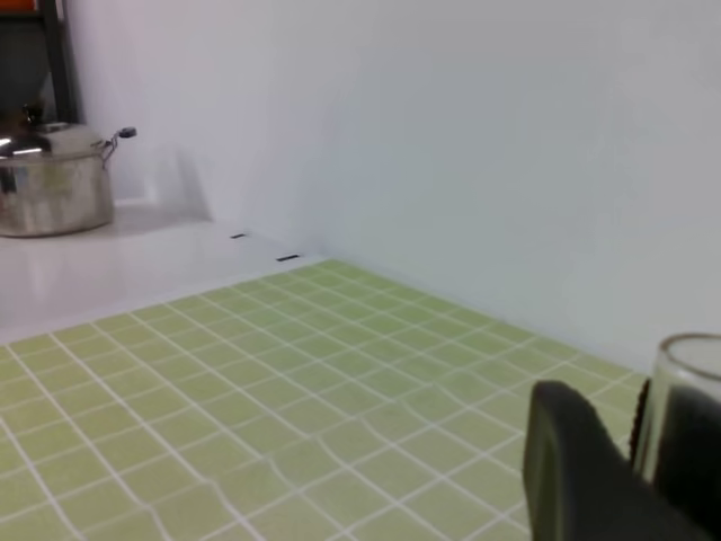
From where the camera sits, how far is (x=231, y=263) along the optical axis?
2.957 feet

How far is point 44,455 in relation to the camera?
0.462 m

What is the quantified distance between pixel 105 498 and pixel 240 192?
0.683 m

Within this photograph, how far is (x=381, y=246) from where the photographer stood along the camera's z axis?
803 millimetres

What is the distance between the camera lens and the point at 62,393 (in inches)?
21.52

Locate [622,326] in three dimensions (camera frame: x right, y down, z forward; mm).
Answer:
(229, 31, 575)

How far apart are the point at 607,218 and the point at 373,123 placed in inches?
11.87

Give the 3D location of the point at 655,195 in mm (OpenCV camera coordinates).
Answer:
(234, -72, 527)

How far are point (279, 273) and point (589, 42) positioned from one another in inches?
17.05

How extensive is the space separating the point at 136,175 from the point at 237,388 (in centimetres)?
92.1

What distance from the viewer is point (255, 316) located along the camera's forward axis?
69.4 centimetres

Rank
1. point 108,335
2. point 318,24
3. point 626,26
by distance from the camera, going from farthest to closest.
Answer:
point 318,24 → point 108,335 → point 626,26

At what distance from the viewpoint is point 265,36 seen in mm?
891

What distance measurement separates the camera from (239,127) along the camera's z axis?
100.0cm

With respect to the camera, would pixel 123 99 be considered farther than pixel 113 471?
Yes

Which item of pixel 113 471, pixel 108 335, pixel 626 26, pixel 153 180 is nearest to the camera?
pixel 113 471

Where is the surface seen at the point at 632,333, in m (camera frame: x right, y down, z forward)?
(0.234, 0.036, 0.569)

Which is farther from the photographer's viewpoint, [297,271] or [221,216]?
[221,216]

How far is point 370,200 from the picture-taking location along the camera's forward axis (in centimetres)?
80.1

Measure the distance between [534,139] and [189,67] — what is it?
0.664 meters

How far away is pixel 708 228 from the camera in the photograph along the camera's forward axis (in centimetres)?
50.0

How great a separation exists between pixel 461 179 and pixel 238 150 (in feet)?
1.468

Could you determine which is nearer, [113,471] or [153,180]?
[113,471]
